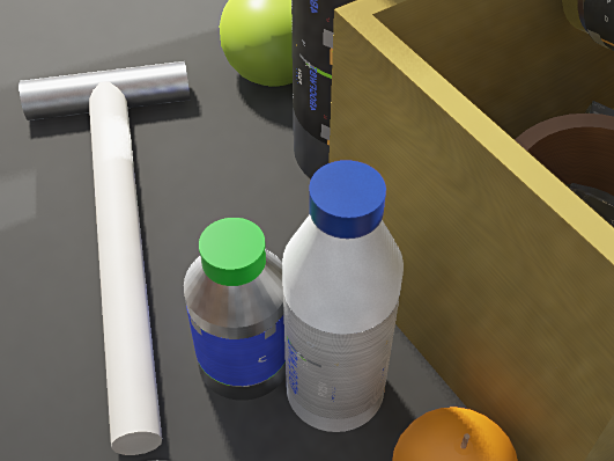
> distance from the hammer seen at <117, 229> to the bottle seen at <340, 299>, in m? Round it. Format: JSON
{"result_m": 0.19}
> between pixel <494, 111> and the bottle seen at <340, 299> which is further from camera
Format: JSON
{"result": "pixel <494, 111>"}
> What's the as-the-crow-flies distance from pixel <347, 358> to pixel <352, 425>, in m? Round it. Format: JSON
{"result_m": 0.07}
